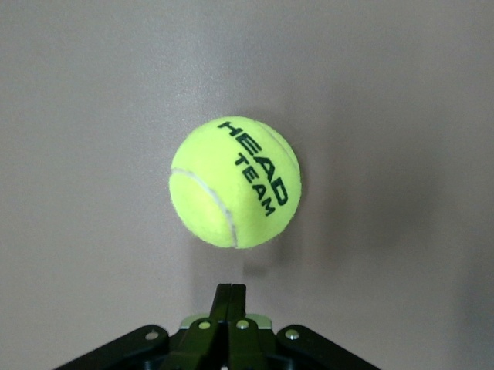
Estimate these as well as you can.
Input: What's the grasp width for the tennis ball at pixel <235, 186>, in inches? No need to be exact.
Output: roughly 2in
